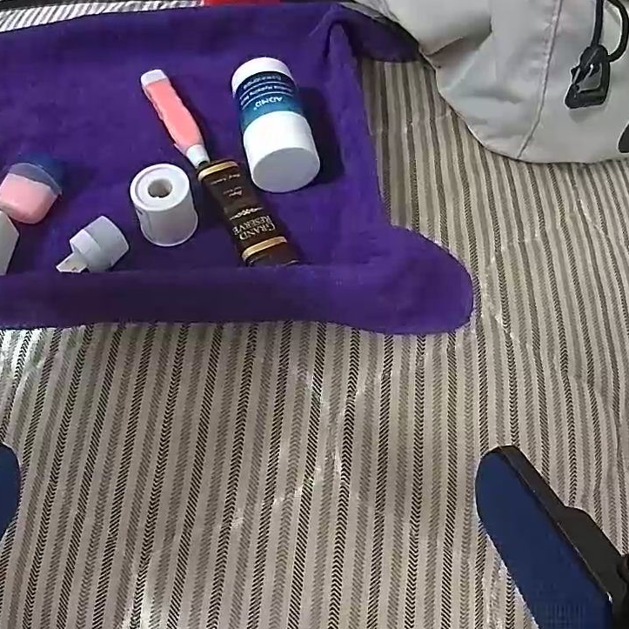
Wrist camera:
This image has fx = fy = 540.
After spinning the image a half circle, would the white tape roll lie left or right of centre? right
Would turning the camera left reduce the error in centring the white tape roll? yes
